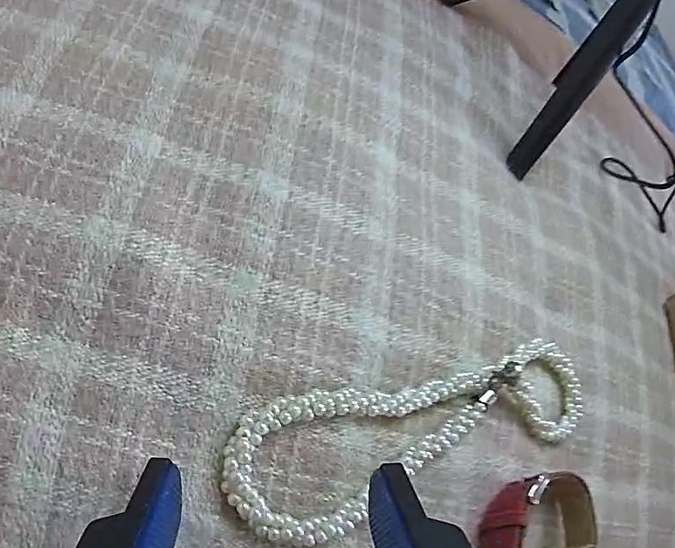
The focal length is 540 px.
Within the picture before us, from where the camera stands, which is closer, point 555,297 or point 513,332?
point 513,332

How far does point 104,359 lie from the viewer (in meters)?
0.140

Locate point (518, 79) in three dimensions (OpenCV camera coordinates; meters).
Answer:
(0.122, -0.131, 0.330)

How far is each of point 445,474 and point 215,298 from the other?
0.103 metres

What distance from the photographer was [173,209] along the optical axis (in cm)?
17.0

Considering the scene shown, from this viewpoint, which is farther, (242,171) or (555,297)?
(555,297)

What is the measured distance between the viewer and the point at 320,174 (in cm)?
20.7

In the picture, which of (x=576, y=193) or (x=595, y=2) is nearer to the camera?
(x=576, y=193)

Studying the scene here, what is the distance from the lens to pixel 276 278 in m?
0.179

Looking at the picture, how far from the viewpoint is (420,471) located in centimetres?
17.8

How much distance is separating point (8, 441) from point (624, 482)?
27.5 centimetres

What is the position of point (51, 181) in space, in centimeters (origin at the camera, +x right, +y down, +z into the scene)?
(-8.9, -3.2, 15.1)

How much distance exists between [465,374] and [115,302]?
13.0 centimetres

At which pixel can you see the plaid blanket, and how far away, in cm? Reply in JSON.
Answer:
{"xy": [5, 181], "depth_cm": 14.3}

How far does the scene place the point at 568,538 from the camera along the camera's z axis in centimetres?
19.6

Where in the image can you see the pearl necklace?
(390, 403)

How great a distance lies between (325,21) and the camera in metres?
0.252

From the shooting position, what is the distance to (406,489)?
0.102m

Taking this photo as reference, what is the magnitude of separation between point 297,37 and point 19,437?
204 mm
